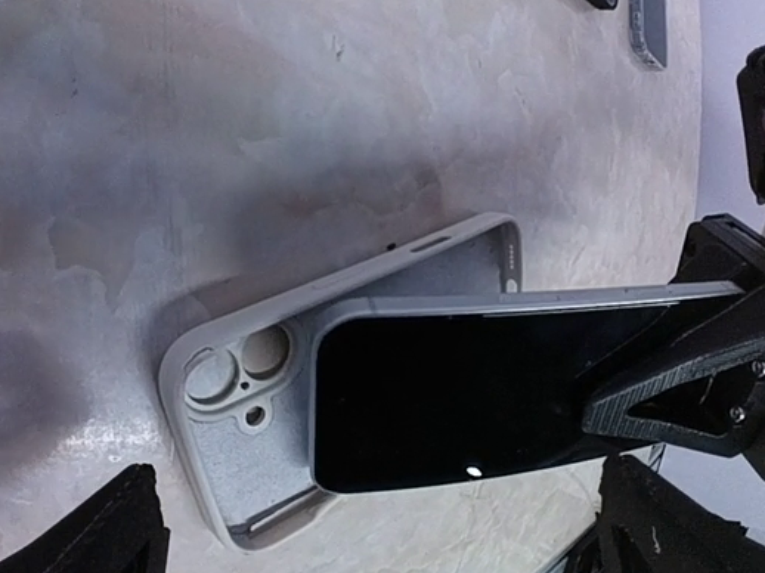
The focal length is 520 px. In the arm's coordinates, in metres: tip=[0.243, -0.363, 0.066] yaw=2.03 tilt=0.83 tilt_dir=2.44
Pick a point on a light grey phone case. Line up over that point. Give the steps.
Light grey phone case: at (232, 392)
Where the gripper would land: (226, 401)
Error right in the picture ≈ 0.003 m
Error up in the picture ≈ 0.003 m
Picture right, in the arm's axes = (cos(yaw), sin(yaw)) = (cos(2.03), sin(2.03)) = (-0.443, 0.896)
Picture up, in the arm's axes = (-sin(yaw), cos(yaw)) = (-0.896, -0.443)
Move = error right · picture right + error up · picture up = 0.003 · (-0.443, 0.896) + 0.003 · (-0.896, -0.443) = (-0.004, 0.001) m
New position = tip + move = (0.243, -0.363) + (-0.004, 0.001) = (0.239, -0.362) m
Distance to move = √((-0.004)² + 0.001²) = 0.004 m
Lined up before moving (within 0.02 m)? 0.004 < 0.02, so yes
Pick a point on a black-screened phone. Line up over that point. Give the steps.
Black-screened phone: at (491, 384)
Where the gripper would land: (226, 401)
Error right in the picture ≈ 0.051 m
Error up in the picture ≈ 0.005 m
Picture right, in the arm's axes = (cos(yaw), sin(yaw)) = (cos(2.03), sin(2.03)) = (-0.443, 0.896)
Picture up, in the arm's axes = (-sin(yaw), cos(yaw)) = (-0.896, -0.443)
Move = error right · picture right + error up · picture up = 0.051 · (-0.443, 0.896) + 0.005 · (-0.896, -0.443) = (-0.027, 0.043) m
New position = tip + move = (0.243, -0.363) + (-0.027, 0.043) = (0.216, -0.320) m
Distance to move = √((-0.027)² + 0.043²) = 0.051 m
Lined up before moving (within 0.02 m)? 0.051 ≥ 0.02, so no
